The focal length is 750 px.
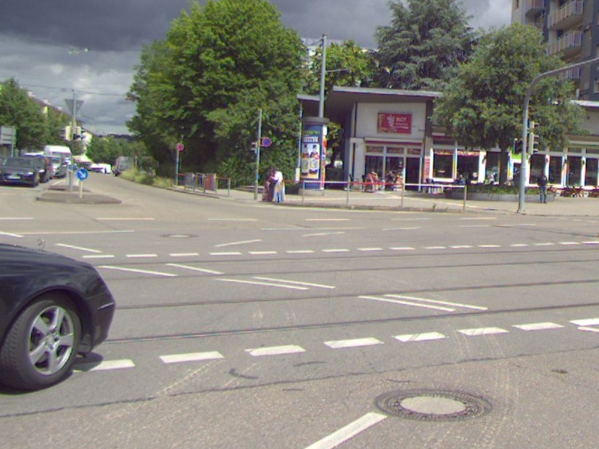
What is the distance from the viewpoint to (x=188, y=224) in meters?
17.4

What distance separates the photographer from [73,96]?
34.7 m

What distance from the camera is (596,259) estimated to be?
12323 millimetres

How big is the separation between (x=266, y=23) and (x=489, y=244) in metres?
43.9

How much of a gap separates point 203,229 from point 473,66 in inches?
998

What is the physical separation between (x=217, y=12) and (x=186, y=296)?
48769mm

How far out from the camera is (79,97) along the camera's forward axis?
35.0 meters

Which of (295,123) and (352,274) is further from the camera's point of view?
(295,123)

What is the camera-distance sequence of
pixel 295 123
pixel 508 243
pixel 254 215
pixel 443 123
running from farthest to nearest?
pixel 295 123
pixel 443 123
pixel 254 215
pixel 508 243

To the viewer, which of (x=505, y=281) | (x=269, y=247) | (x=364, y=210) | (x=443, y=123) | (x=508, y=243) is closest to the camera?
(x=505, y=281)

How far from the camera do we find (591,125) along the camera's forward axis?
155ft

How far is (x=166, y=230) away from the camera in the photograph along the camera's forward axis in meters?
15.8

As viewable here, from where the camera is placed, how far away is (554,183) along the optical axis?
47663 mm

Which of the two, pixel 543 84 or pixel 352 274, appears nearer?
pixel 352 274

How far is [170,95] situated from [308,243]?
4377 centimetres

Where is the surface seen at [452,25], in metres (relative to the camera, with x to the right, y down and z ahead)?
(14.13, -17.71, 67.15)

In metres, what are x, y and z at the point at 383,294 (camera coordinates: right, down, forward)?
(1.00, 0.80, 8.80)

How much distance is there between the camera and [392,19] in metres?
69.1

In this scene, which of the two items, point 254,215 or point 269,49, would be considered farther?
point 269,49

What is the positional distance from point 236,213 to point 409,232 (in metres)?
7.10

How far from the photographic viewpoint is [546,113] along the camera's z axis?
3716 cm

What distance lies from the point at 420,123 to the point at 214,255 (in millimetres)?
37999

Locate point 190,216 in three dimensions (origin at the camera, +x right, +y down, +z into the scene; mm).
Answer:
(-2814, -229, 20273)
